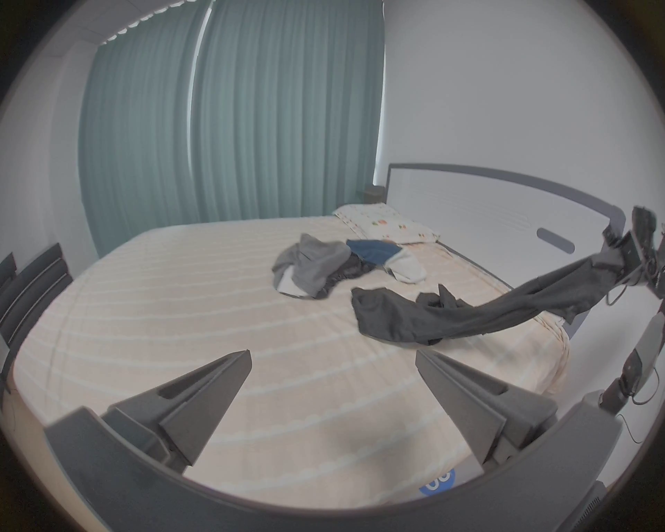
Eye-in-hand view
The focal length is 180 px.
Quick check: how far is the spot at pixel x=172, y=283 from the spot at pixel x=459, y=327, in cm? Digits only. 82.7
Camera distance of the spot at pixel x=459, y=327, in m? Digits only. 0.301
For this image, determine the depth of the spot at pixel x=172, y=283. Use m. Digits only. 0.491
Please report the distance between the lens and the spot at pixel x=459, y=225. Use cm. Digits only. 76.2
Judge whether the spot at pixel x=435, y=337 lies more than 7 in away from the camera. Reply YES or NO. YES.
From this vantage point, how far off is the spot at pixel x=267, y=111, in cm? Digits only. 114.6
